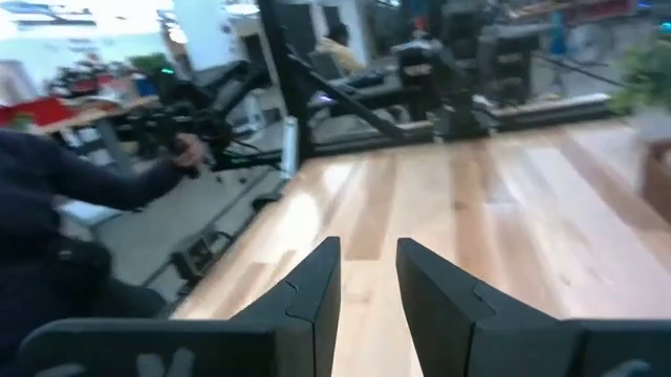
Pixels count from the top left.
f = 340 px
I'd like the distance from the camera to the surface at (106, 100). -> 3.20 metres
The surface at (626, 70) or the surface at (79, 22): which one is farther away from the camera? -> the surface at (79, 22)
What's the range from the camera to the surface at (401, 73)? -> 0.54 metres
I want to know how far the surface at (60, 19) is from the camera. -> 3.45 metres
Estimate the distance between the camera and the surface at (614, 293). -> 0.29 metres
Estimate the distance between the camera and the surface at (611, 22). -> 4.70 metres
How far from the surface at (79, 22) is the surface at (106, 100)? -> 1.10 metres
